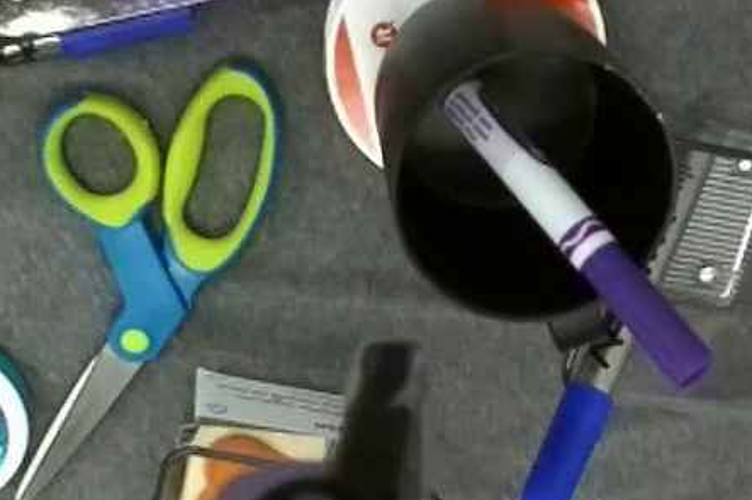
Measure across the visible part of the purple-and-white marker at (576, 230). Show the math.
Actual size ≈ 11.2 cm
Opposite edges: (457, 88), (700, 378)
Size in pixels = √((700 − 457)² + (378 − 88)²) = 378 px
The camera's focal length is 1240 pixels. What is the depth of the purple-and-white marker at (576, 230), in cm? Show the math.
Distance = focal length × actual size ÷ size in pixels = 1240 × 11.2 ÷ 378 = 36.7 cm
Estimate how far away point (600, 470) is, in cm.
55.8
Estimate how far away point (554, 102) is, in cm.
41.0
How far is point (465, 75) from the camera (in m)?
0.34
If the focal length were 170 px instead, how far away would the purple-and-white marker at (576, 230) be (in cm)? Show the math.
Distance = focal length × actual size ÷ size in pixels = 170 × 11.2 ÷ 378 = 5.0 cm
